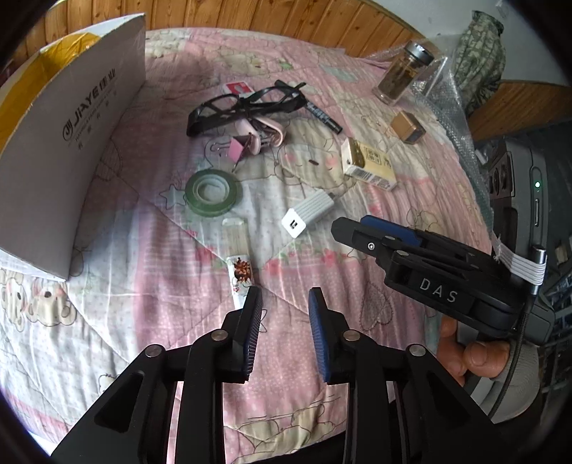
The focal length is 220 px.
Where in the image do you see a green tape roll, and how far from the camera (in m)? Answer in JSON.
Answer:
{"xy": [211, 195], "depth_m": 0.190}

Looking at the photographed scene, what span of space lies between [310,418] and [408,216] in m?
0.267

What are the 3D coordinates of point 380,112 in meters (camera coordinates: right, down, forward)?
(0.201, -0.258, 0.372)

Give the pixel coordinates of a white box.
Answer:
(72, 150)

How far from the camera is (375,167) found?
0.806 ft

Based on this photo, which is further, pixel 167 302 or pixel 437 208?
pixel 437 208

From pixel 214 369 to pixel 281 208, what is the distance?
6.52 inches

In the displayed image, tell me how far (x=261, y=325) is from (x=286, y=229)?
8.8cm

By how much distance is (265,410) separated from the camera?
0.444ft

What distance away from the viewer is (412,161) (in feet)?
1.089

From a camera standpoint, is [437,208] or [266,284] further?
[437,208]

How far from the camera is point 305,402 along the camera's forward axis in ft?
0.480

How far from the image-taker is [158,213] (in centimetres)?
17.0

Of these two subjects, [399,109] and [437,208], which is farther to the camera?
[399,109]

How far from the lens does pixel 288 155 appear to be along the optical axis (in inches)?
9.35

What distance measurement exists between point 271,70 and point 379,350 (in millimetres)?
422

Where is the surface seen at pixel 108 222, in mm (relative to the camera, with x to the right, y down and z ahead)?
(-155, -12, 150)

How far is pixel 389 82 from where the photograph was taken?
37.5 cm

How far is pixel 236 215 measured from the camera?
192mm

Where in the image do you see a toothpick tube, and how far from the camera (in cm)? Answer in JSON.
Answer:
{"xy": [237, 257], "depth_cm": 17.7}
